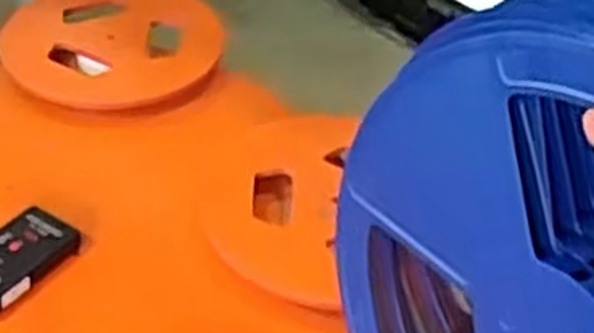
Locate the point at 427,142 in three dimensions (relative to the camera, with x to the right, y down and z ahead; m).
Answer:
(0.071, -0.014, 0.585)

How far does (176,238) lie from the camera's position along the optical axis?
3.346 feet

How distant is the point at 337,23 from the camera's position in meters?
2.135

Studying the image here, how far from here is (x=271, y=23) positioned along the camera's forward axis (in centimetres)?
209.6

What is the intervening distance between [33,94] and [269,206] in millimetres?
305

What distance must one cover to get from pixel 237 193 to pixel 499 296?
50.6 cm

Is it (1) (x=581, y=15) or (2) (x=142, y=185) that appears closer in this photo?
(1) (x=581, y=15)

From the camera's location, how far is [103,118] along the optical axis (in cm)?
113.5

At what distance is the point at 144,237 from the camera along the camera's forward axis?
102.3 centimetres

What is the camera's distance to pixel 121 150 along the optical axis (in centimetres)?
110.4

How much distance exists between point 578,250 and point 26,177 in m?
0.667

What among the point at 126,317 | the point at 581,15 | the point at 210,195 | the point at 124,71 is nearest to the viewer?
the point at 581,15

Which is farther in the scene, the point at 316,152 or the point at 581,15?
the point at 316,152

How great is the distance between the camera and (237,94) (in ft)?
3.801

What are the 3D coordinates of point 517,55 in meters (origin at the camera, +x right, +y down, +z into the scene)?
(0.105, -0.054, 0.517)

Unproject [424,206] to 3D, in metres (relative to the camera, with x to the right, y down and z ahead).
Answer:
(0.070, 0.022, 0.595)

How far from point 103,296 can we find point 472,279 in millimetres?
472

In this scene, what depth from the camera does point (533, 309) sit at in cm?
55.2

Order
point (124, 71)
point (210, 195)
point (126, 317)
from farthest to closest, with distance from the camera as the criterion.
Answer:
point (124, 71)
point (210, 195)
point (126, 317)

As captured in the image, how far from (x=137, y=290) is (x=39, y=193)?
0.166m

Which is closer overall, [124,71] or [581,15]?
[581,15]

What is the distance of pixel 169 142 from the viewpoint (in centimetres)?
111.0

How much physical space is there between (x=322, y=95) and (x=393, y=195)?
4.408ft
